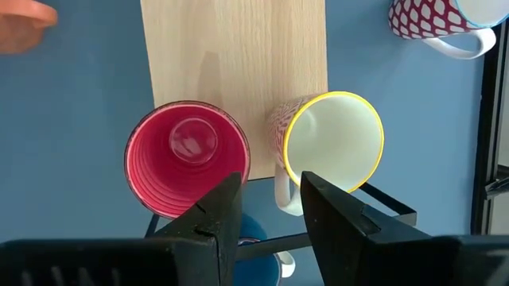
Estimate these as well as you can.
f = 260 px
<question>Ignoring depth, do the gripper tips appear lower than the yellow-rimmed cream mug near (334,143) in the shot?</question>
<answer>Yes.</answer>
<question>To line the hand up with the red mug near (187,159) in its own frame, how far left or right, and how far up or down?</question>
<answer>To line the gripper up with the red mug near (187,159) in its own frame, it should move 8.1 centimetres left and 5.5 centimetres down.</answer>
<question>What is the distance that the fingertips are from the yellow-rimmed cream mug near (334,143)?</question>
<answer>Measured from the fingertips, the yellow-rimmed cream mug near (334,143) is 14.6 centimetres away.</answer>
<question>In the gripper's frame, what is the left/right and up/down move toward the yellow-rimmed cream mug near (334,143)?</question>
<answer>The sideways and vertical offset from the gripper's axis to the yellow-rimmed cream mug near (334,143) is 6.5 centimetres right and 2.8 centimetres down.</answer>
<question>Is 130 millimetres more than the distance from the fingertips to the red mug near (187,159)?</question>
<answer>no</answer>
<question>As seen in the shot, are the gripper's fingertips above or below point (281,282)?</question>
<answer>In the shot, the gripper's fingertips are above point (281,282).</answer>
